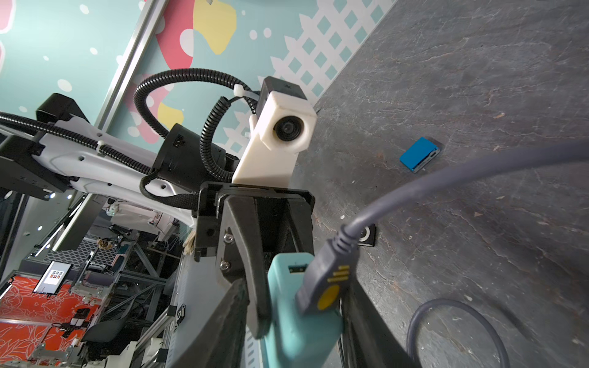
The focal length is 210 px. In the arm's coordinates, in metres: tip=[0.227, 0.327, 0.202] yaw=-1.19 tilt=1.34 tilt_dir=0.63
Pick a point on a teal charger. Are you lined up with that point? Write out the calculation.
Teal charger: at (301, 338)
Where the gripper would land if lowered vertically: (291, 295)
Error right in the image ≈ 0.005 m
Error up in the image ≈ -0.015 m
Image right, in the arm's axes = (cos(yaw), sin(yaw)) = (cos(-1.19), sin(-1.19)) = (0.372, -0.928)
Image up, in the arm's axes = (-sin(yaw), cos(yaw)) = (0.928, 0.372)
Move = error right * image right + error up * image up = 0.005 * (0.372, -0.928) + (-0.015) * (0.928, 0.372) = (-0.012, -0.010) m
New position = tip + move = (0.227, 0.327) + (-0.012, -0.010) = (0.215, 0.317) m
Distance to move = sqrt((-0.012)^2 + (-0.010)^2) = 0.016 m
Lined up (within 0.02 m)? 0.016 < 0.02, so yes
